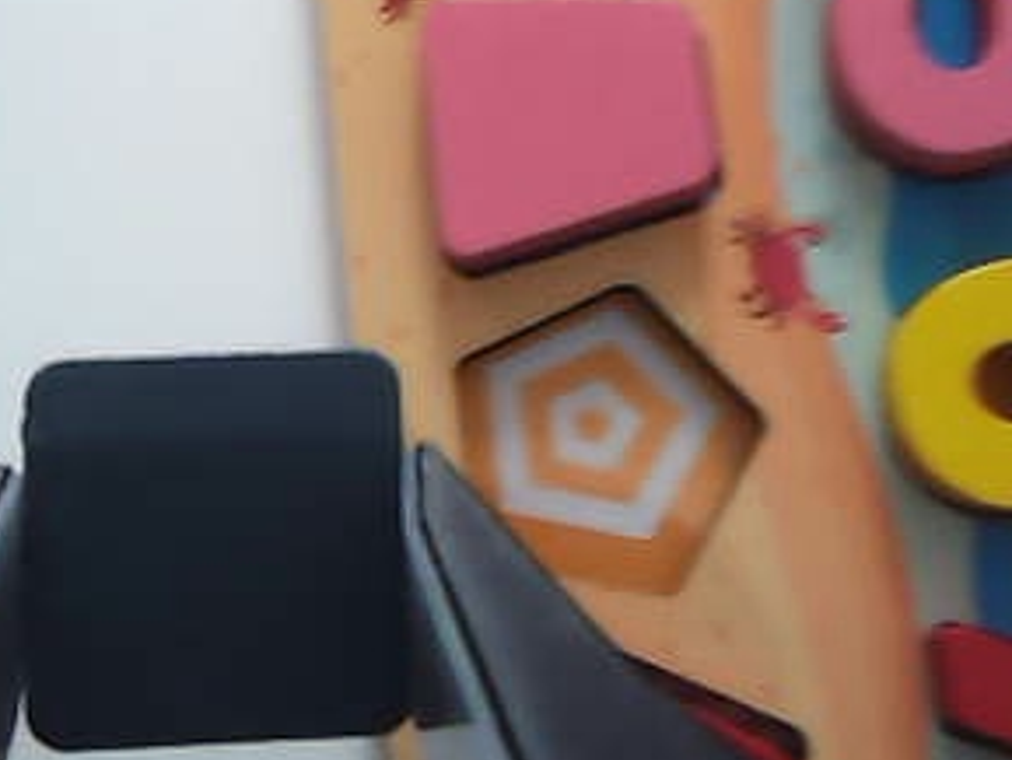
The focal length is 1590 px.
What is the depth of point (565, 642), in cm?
8.1
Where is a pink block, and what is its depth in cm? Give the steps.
Location: (572, 106)
Opposite edges: (430, 140), (712, 105)
Span in the image = sqrt((712 - 430)**2 + (140 - 105)**2) = 284 px
Actual span ~ 3.6 cm
Distance = focal length * actual span / span in the image = 1590 * 3.6 / 284 = 20.2 cm
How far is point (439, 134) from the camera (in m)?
0.206
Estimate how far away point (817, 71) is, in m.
0.209
